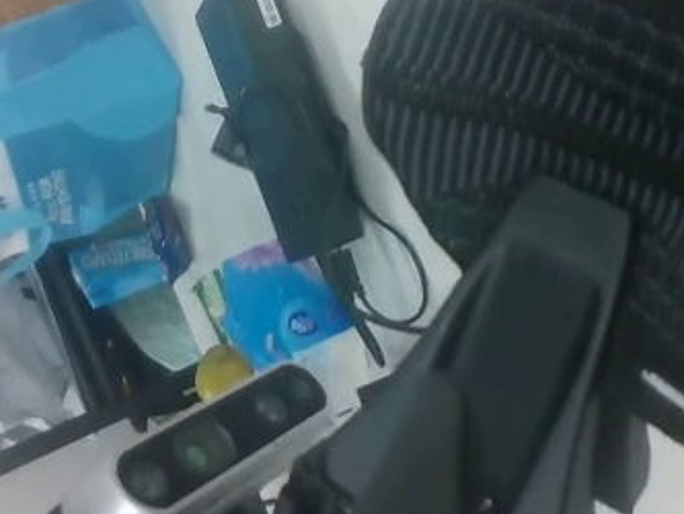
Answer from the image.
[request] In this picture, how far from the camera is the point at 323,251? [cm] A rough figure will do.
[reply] approximately 81 cm
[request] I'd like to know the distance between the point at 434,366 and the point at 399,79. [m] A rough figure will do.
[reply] approximately 0.06 m
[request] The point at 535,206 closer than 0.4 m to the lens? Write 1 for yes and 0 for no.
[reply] 1
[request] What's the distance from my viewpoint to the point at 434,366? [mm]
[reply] approximately 241 mm
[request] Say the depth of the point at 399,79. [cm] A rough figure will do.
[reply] approximately 23 cm
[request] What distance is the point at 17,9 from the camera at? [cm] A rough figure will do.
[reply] approximately 135 cm
